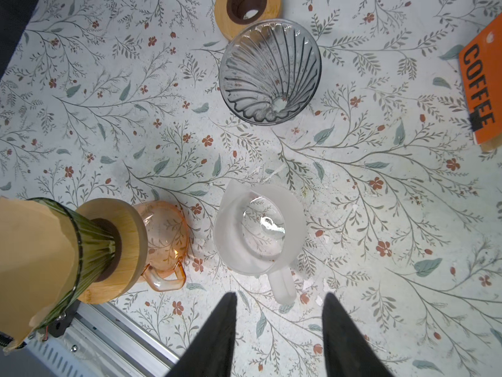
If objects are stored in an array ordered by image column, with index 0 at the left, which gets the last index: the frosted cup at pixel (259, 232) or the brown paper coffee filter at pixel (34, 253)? the frosted cup
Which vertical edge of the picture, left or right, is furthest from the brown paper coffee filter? right
